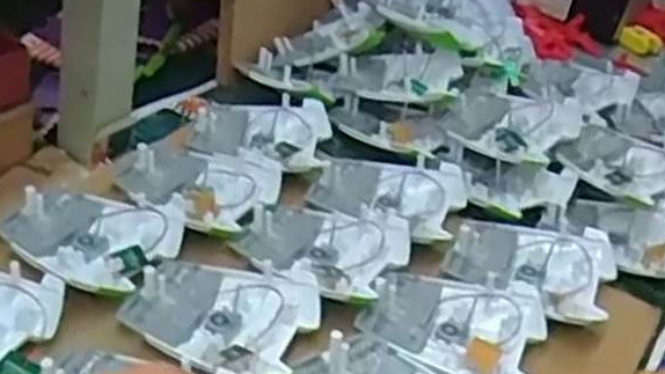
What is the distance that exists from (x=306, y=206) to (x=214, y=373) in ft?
0.660

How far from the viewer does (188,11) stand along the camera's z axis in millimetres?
950

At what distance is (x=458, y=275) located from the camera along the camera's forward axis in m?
0.663

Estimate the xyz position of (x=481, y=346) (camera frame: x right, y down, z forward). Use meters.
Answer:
(0.091, 0.098, 0.591)

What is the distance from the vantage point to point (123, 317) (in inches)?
22.01

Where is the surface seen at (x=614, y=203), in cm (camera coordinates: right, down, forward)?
(22.7, 1.2, 77.6)

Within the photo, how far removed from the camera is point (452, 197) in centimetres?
73.3

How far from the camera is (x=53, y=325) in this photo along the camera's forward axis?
1.776ft

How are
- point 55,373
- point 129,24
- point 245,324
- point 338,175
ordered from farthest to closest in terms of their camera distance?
point 338,175
point 129,24
point 245,324
point 55,373

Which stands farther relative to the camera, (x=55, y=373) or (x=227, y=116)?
(x=227, y=116)

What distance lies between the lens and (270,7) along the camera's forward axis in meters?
0.884

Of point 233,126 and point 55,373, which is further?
point 233,126

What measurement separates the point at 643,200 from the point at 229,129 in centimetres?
33.6

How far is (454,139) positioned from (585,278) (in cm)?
17.8

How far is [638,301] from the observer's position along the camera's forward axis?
696mm

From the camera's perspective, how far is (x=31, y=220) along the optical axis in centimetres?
61.4

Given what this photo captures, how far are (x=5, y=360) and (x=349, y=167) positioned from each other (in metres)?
0.339

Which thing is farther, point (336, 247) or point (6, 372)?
point (336, 247)

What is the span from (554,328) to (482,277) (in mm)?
57

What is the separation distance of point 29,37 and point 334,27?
0.971 feet

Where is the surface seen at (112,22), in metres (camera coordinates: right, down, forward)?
(-0.156, -0.117, 0.642)

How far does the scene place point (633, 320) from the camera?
678mm

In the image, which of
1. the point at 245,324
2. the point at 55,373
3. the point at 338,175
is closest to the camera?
the point at 55,373
